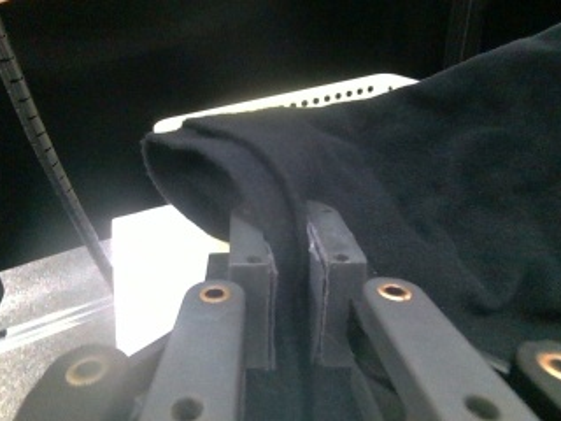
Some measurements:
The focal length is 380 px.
Is the distance from the camera to the spot at pixel (328, 351) greater than the distance to the spot at pixel (113, 186)? Answer yes or no. No.
Find the depth of the spot at pixel (146, 192). Use centimeters. Approx. 127.2 cm.
How much distance lies between the spot at pixel (265, 313) and the spot at pixel (328, 351), point to point in centimeters? Approx. 1.6 cm.
Give me the range from the camera to the spot at pixel (416, 34). Use centimeters. Approx. 137.5 cm.
the depth at the spot at pixel (184, 41) in centimeters? Approx. 109.0 cm.
Say which is more distant from the camera: the spot at pixel (188, 241) or the spot at pixel (265, 313). The spot at pixel (188, 241).
distance the spot at pixel (113, 186) and the spot at pixel (416, 34)
Use centimeters. Approx. 116.9 cm.
